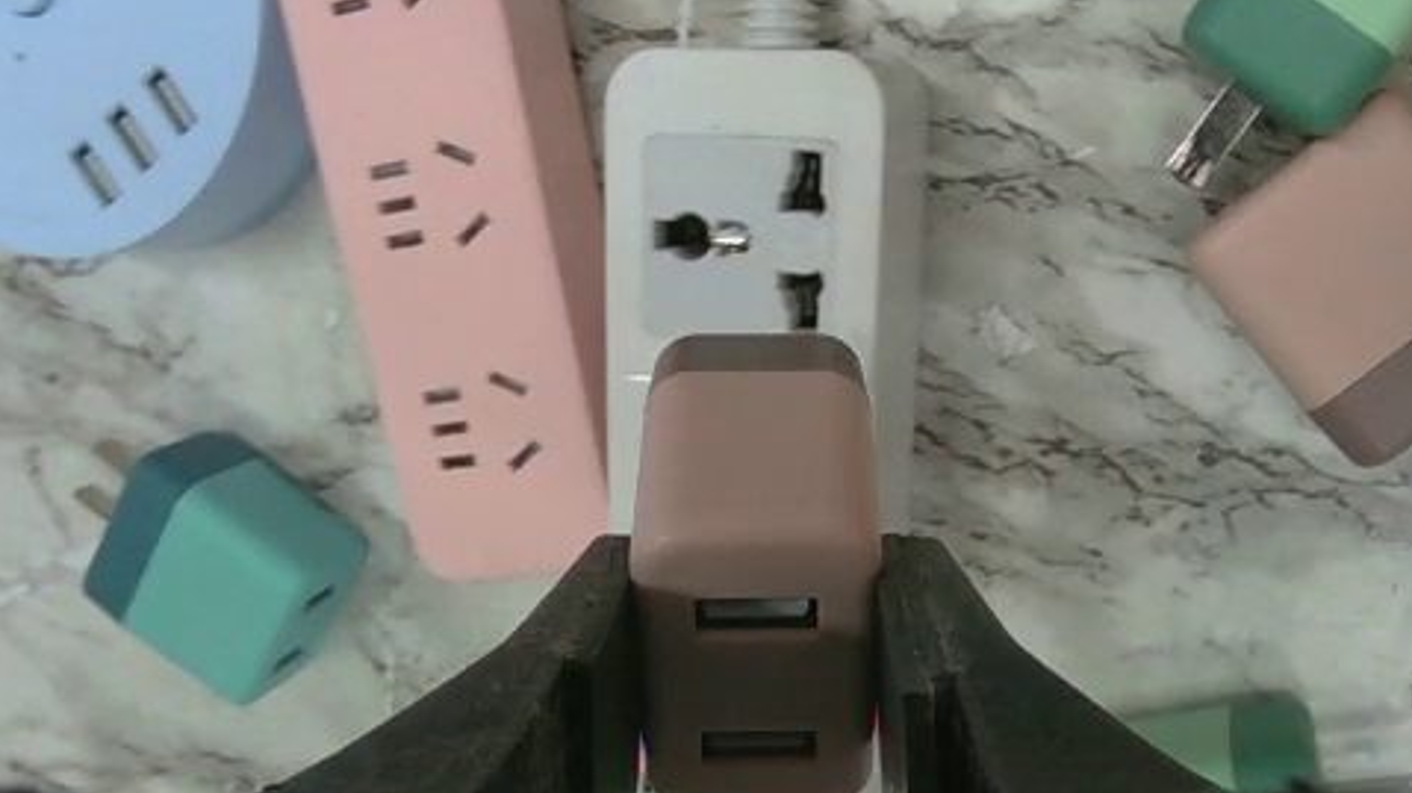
From the camera's viewpoint, would 'go right of the brown plug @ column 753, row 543' be a good hint for finding the green adapter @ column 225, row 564?
no

Is the green adapter's center x pixel coordinate greater than the brown plug's?
no

If a radar at the camera scanned the scene, which of the green adapter or the brown plug would give the longer echo delay?
the green adapter

